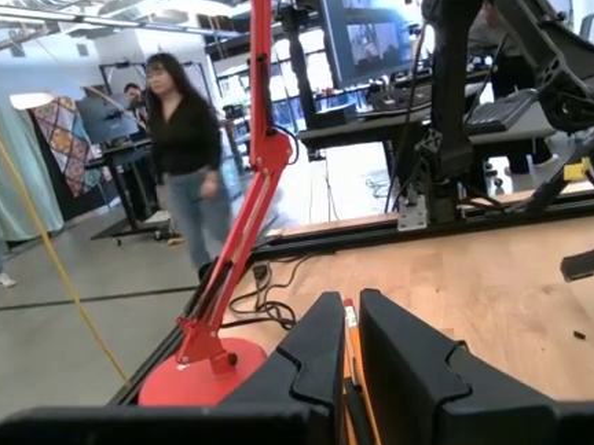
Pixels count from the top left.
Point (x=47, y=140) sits 5.11 metres from the camera.
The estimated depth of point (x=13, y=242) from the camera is 5.34 metres.
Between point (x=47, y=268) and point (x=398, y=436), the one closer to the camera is point (x=398, y=436).
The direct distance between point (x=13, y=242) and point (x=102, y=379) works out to 4.00 metres.
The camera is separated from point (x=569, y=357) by 0.41 metres.
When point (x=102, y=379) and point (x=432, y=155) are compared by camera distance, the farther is point (x=102, y=379).
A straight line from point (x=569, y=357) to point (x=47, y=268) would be 4.79 metres long.
